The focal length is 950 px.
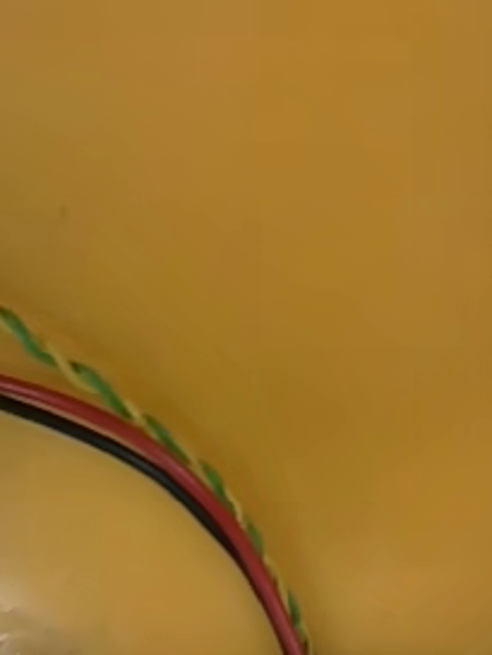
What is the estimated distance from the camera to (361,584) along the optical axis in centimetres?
12.2

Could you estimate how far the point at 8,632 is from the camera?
0.425 feet

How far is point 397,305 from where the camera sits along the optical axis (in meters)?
0.109

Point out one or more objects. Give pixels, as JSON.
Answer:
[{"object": "cable", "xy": [159, 457]}]

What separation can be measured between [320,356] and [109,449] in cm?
2.9

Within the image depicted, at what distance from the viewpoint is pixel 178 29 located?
0.332 ft

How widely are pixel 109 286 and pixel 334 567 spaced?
0.046 meters

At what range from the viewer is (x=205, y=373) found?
114 mm

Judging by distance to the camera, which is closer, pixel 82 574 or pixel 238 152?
pixel 238 152

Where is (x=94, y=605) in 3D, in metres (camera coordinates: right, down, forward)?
(-0.020, 0.037, 0.127)

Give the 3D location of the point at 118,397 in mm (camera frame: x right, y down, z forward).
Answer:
(-15, 8, 116)

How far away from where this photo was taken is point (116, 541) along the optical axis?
0.404 ft

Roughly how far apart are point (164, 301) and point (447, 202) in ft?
0.113

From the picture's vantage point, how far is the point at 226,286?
0.110m

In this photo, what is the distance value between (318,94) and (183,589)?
0.214 feet

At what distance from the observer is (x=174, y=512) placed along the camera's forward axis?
12.1 cm
